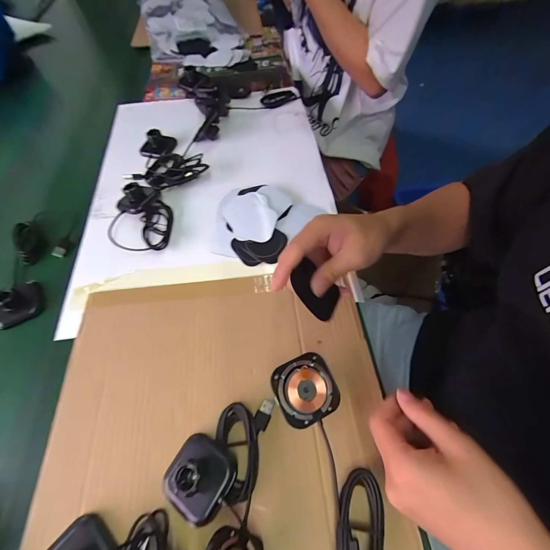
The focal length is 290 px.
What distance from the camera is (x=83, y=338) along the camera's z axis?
1.127 ft

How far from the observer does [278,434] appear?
11.32 inches

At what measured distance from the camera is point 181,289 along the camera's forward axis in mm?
378

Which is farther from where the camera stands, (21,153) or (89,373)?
(21,153)

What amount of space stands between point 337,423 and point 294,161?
1.399 ft

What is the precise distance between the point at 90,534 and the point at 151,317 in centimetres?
20.5

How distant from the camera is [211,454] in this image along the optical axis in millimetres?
265

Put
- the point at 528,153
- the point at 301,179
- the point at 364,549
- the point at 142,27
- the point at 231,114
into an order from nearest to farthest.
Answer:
the point at 364,549 → the point at 528,153 → the point at 301,179 → the point at 231,114 → the point at 142,27

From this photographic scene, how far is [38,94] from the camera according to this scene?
0.786 m

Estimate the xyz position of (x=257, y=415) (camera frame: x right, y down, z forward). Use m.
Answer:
(-0.018, 0.143, 0.290)

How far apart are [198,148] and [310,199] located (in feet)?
0.752

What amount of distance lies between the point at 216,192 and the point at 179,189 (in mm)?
59

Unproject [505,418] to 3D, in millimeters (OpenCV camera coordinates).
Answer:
(238, 149, 298)

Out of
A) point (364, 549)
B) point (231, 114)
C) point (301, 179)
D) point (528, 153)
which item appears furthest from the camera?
point (231, 114)

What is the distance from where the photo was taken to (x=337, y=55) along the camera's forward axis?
0.629 meters

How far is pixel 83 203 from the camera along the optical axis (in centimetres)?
89.0

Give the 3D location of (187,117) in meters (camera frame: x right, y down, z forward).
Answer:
(-0.183, -0.326, 0.607)

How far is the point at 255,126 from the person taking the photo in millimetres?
578

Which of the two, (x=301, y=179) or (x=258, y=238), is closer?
(x=258, y=238)

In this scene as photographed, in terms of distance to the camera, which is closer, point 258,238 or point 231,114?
point 258,238

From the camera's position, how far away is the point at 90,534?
0.239 metres

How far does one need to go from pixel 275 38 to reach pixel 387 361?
85.9cm

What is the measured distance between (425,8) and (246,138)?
0.358 metres
